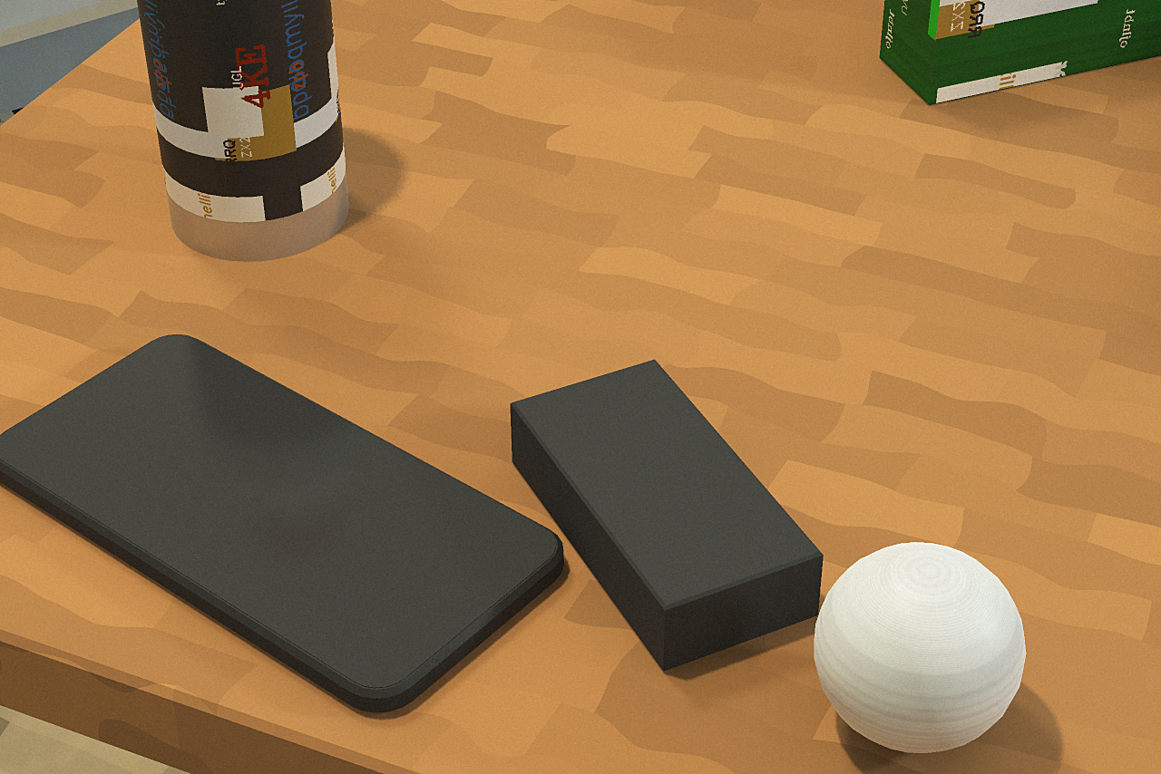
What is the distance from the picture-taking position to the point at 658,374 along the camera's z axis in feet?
1.876

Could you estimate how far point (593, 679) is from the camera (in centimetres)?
51.1

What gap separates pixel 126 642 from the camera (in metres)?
0.522

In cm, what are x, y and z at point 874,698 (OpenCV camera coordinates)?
(6.6, 7.0, 46.6)

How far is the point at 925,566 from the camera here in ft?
1.543

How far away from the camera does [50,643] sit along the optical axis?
0.522 metres

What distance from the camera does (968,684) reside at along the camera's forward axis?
46.2 centimetres

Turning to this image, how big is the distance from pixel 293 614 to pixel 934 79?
12.97 inches

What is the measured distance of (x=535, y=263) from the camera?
655mm

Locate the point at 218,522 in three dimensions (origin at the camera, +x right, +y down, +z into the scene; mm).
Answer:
(-96, 36, 546)

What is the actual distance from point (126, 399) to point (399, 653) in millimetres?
133

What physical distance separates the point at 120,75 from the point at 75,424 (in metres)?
0.215

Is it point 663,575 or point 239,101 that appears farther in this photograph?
point 239,101

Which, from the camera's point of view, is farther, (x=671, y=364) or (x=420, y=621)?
(x=671, y=364)

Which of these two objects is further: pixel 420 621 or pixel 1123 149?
pixel 1123 149

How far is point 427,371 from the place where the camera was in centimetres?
61.1

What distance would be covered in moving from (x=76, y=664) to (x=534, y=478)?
13.0cm

